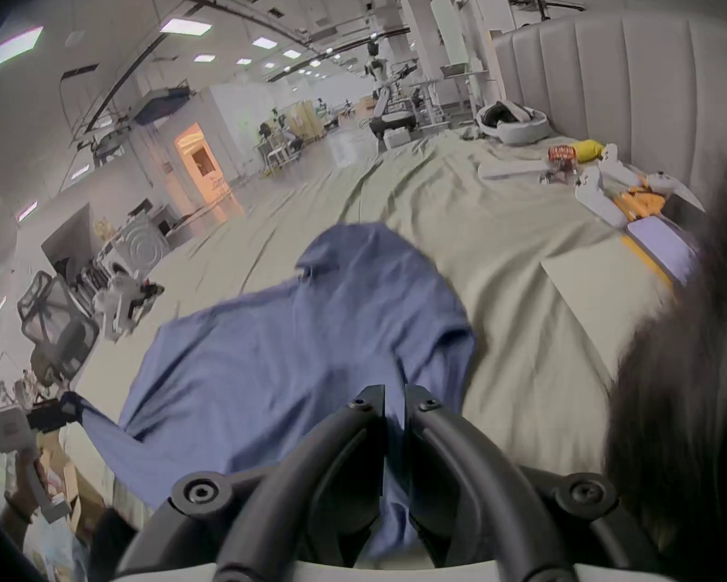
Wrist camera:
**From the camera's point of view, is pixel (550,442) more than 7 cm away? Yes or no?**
Yes

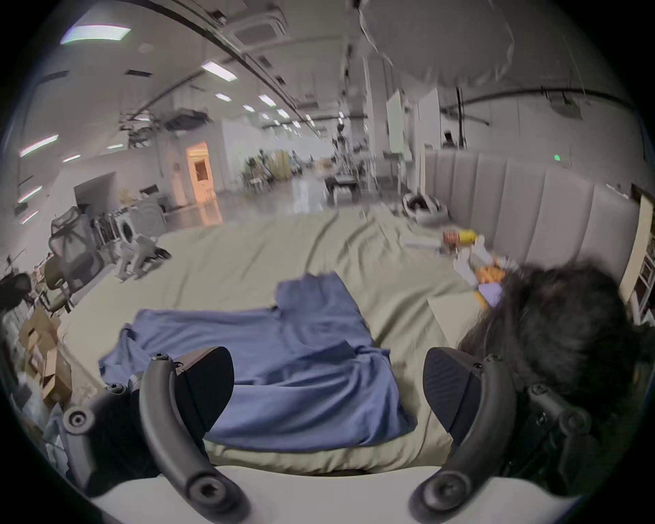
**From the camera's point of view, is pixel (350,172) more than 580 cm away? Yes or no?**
No

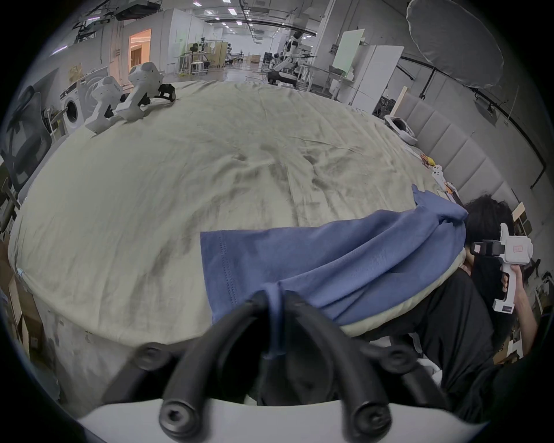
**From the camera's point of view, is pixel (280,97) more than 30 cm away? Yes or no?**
Yes

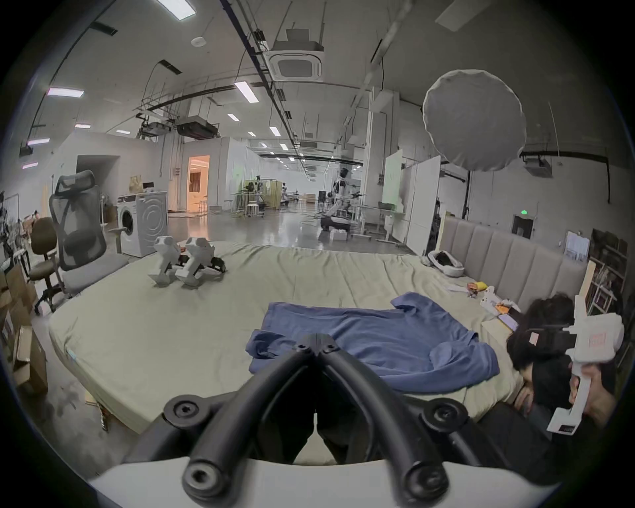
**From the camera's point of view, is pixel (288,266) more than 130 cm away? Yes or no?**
No

